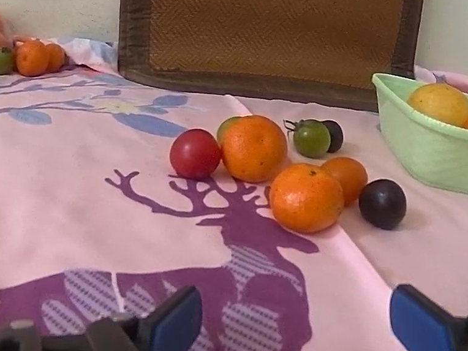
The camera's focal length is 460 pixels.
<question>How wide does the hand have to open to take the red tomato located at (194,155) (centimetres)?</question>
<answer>3.1 cm</answer>
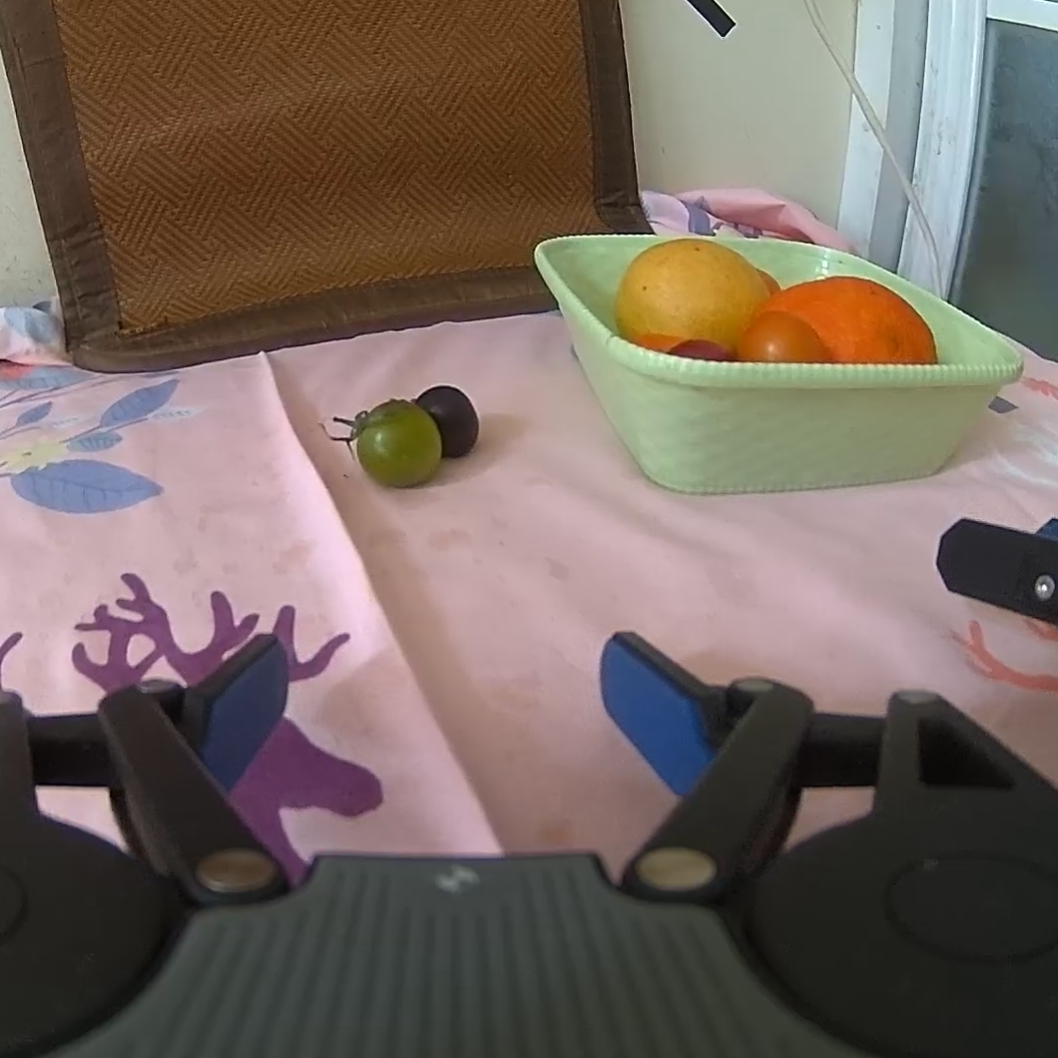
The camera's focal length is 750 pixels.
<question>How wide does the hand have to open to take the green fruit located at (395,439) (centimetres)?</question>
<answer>2.8 cm</answer>
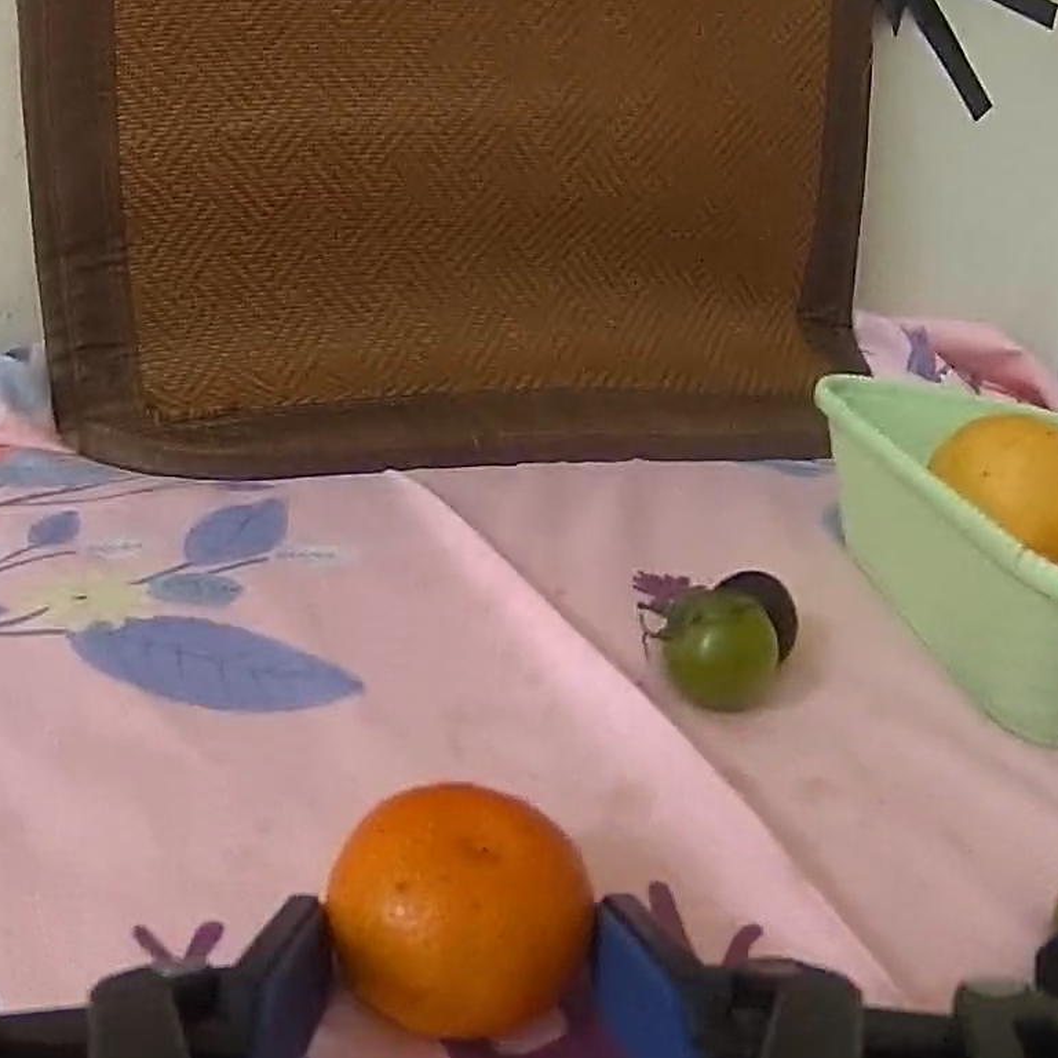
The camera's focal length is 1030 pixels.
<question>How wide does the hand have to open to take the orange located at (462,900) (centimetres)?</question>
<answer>3.8 cm</answer>
